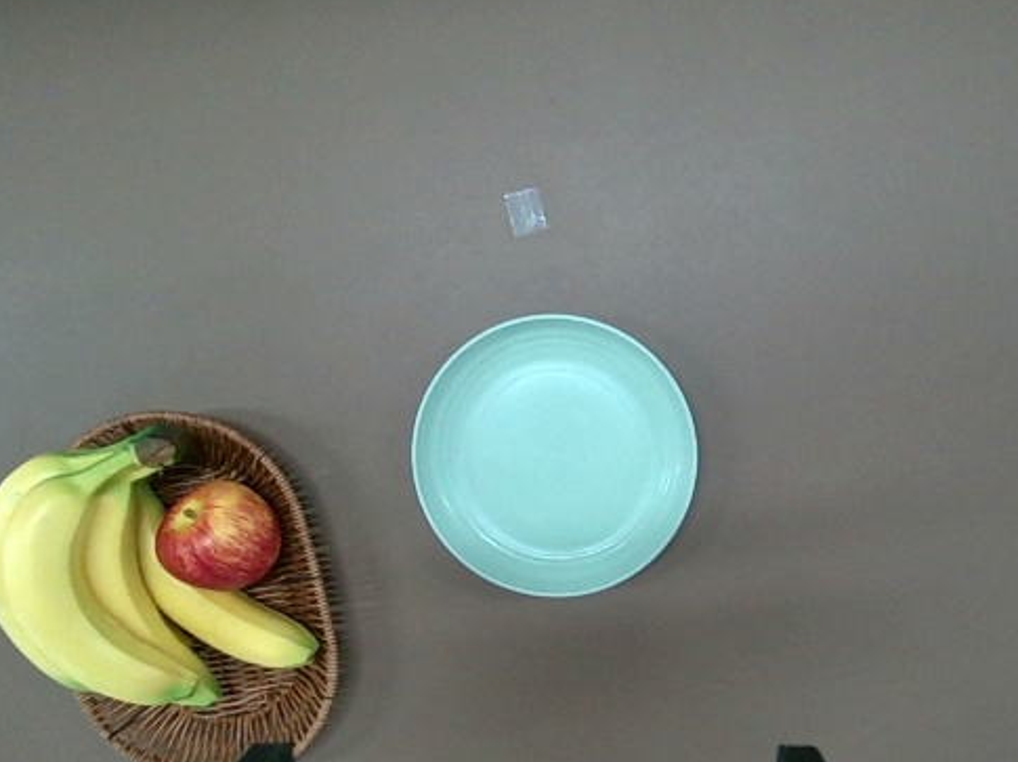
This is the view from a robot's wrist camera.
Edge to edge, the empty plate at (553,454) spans 200 mm.
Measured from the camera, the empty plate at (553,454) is 583 mm away.
